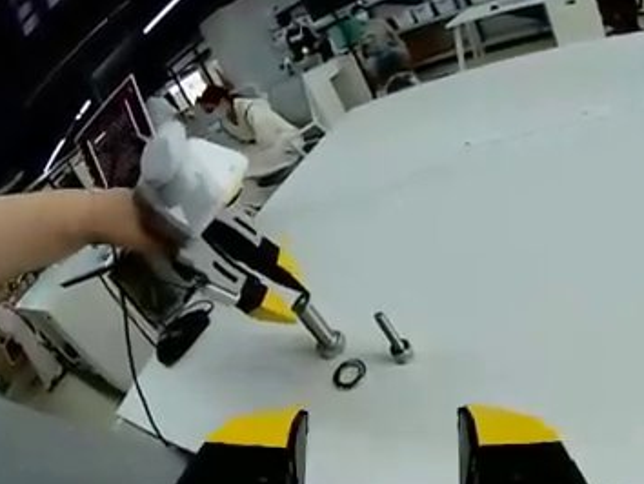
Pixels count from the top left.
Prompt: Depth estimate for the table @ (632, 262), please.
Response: 0.270 m

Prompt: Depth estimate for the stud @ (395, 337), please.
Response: 0.330 m

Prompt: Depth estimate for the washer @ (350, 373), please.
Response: 0.363 m

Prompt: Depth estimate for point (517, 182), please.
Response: 0.467 m

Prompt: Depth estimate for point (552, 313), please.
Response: 0.288 m

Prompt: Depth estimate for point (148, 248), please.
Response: 0.293 m

